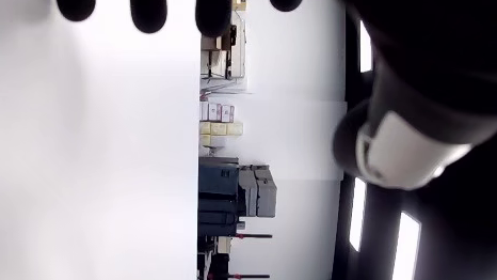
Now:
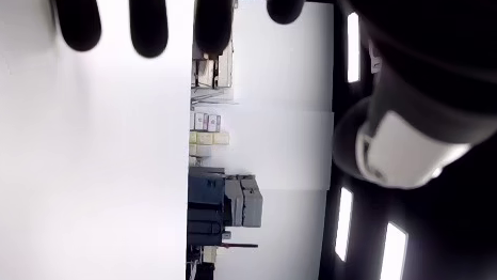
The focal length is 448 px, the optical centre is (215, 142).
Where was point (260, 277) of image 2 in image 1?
[275, 267]
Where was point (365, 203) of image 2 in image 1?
[378, 194]
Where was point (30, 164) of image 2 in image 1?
[34, 97]
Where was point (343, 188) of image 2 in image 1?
[357, 178]
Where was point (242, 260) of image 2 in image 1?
[257, 250]
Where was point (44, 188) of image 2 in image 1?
[47, 124]
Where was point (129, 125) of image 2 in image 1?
[134, 90]
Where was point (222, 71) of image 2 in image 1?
[235, 61]
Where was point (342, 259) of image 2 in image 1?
[356, 249]
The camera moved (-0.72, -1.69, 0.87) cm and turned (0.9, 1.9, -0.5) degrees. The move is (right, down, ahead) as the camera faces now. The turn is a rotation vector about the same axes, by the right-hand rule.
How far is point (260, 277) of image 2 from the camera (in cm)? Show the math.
Same point in image 1: (275, 267)
Lens distortion: too large to triangulate
Estimated depth ~ 430.8 cm
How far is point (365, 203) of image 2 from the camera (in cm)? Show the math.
Same point in image 1: (378, 194)
Lens distortion: too large to triangulate
Estimated depth ~ 376.7 cm
